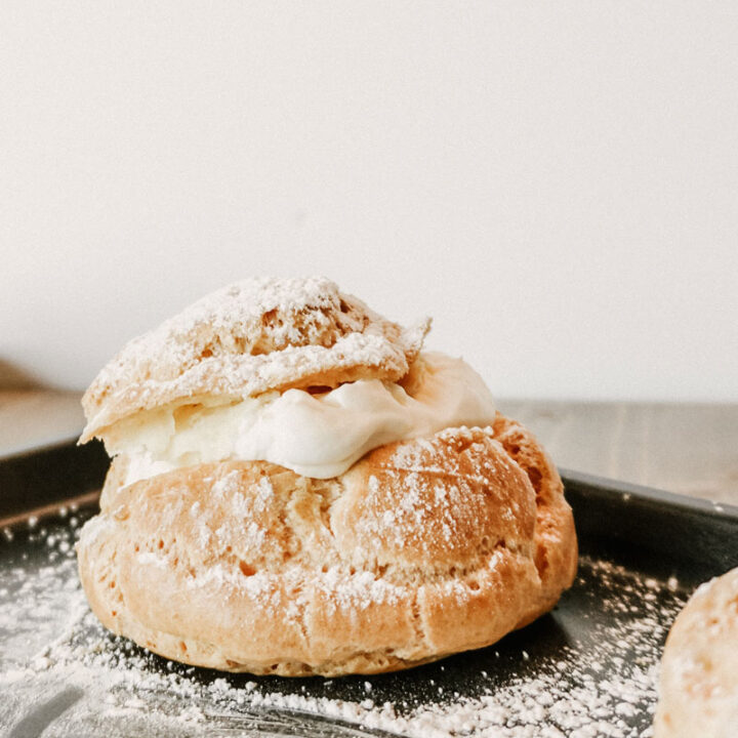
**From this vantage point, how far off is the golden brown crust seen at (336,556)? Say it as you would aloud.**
twenty-two centimetres

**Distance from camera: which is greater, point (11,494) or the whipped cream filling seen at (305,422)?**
point (11,494)

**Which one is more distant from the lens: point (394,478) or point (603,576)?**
point (603,576)

